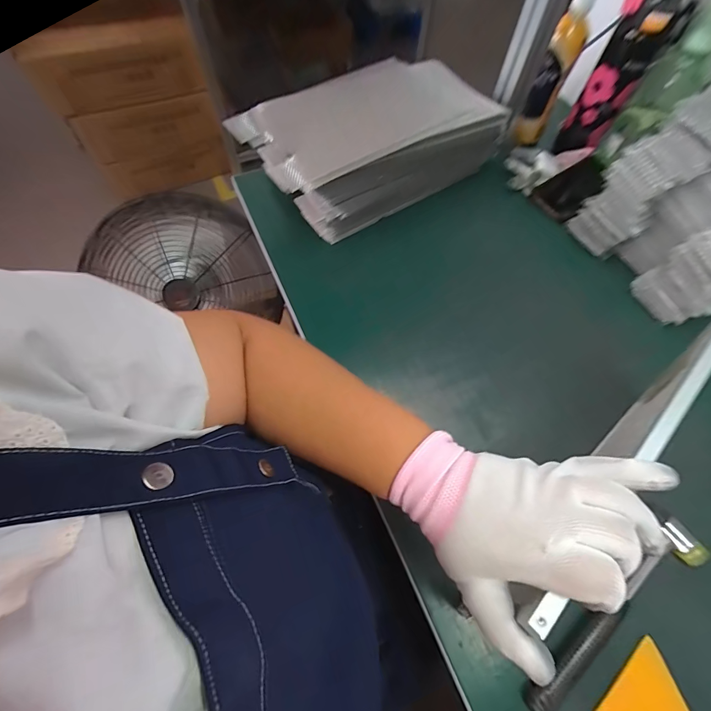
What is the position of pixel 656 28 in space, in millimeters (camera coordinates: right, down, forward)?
(433, -470, 503)

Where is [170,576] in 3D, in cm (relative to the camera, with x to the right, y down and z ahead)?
(-8.5, 10.1, 17.2)

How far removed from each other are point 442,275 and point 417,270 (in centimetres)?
4.6

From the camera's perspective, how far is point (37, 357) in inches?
6.31

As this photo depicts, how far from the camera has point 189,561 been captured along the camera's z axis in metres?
0.181

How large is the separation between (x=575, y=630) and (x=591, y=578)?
0.805 ft

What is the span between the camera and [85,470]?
16.7 cm

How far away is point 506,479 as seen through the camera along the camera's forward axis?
239 millimetres

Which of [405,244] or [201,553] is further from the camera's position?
[405,244]

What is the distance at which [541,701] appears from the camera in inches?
13.08

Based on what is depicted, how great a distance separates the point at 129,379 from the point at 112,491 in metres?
0.055

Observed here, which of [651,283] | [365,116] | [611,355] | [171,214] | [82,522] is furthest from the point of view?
[171,214]

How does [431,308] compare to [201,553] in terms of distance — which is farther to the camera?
[431,308]

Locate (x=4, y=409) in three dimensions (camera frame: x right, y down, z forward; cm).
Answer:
(-14.2, 2.1, 15.0)

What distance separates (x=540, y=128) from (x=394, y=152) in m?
0.390

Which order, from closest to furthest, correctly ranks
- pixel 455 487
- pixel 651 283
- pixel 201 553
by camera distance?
pixel 201 553
pixel 455 487
pixel 651 283

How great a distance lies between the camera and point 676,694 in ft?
1.092

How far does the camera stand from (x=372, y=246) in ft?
1.869

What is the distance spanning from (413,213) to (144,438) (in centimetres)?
54.6

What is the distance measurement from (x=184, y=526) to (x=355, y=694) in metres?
0.163

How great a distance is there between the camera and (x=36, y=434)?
15.7 cm

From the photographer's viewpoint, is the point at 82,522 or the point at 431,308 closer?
the point at 82,522

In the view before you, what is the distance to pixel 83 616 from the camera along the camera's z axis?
0.459 ft
